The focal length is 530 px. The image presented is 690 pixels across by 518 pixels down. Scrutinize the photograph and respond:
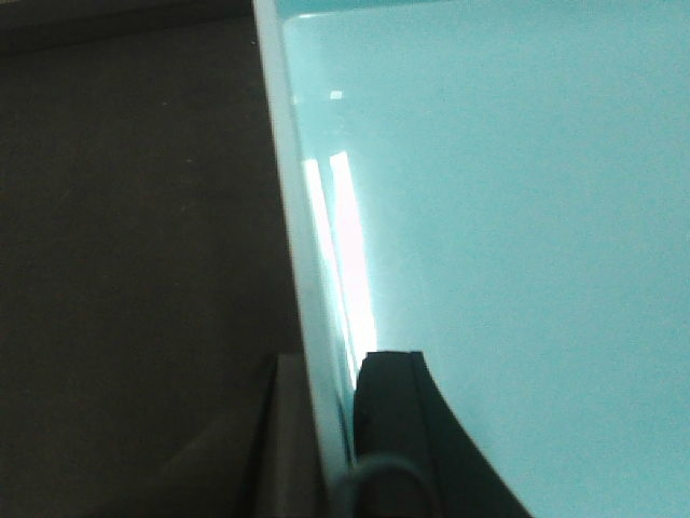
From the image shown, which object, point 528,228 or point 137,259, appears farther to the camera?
point 137,259

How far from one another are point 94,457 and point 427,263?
39.7cm

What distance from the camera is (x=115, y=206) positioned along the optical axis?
57.6cm

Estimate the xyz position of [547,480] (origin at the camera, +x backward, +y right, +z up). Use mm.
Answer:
(-177, 71, -81)

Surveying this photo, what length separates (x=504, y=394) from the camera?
0.18 meters

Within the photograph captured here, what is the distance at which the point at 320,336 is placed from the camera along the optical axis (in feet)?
0.47

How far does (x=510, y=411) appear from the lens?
0.595 ft

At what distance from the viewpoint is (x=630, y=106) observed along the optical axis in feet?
0.70

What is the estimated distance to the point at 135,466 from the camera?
1.494 ft

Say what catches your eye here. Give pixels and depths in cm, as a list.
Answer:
- blue bin (518, 216): 20.2 cm

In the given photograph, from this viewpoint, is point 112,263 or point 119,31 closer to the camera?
point 112,263

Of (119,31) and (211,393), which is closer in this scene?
(211,393)

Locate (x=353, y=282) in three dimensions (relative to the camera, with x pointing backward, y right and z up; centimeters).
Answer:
(-18.6, 0.8, -1.6)

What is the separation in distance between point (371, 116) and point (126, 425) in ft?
1.29

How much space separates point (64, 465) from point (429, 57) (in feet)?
1.45

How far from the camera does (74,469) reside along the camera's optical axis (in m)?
0.45

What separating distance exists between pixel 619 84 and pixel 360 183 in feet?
0.38

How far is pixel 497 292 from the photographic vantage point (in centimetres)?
19.3
